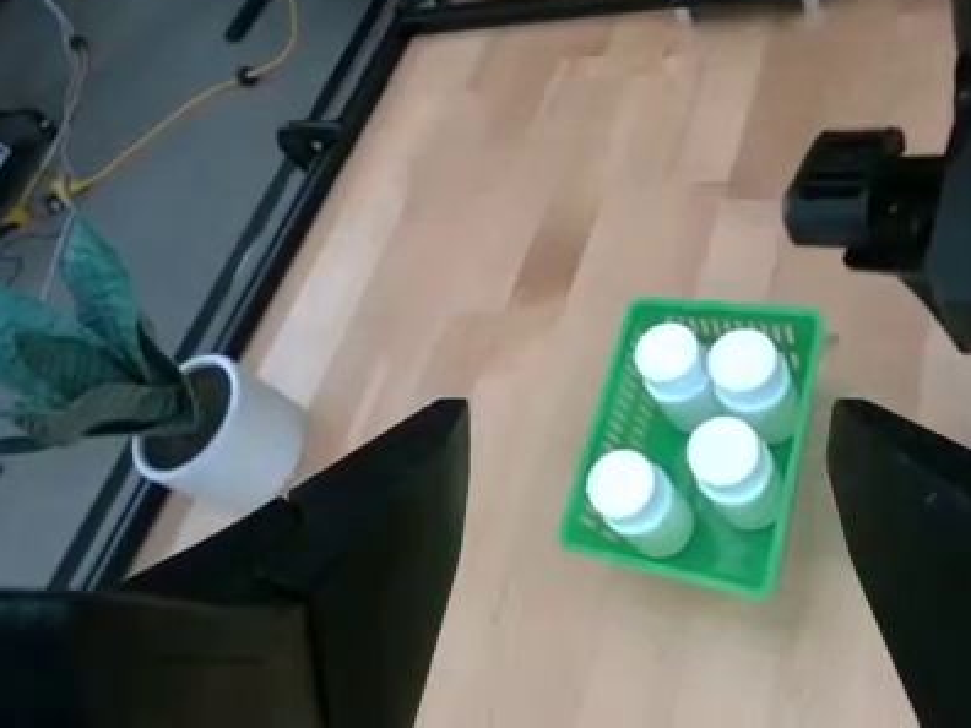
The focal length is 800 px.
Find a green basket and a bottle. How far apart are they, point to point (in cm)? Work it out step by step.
Green basket: at (731, 560), depth ≈ 42.2 cm
Bottle: at (633, 496), depth ≈ 39.6 cm
Gap in the image plane ≈ 6.9 cm
Depth gap = 42.2 − 39.6 = 2.6 cm
Distance = √(gap in the image plane² + depth gap²) = √(6.9² + 2.6²) = 7.4 cm
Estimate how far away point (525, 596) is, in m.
0.47
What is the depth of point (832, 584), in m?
0.40
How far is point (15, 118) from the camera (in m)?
3.21
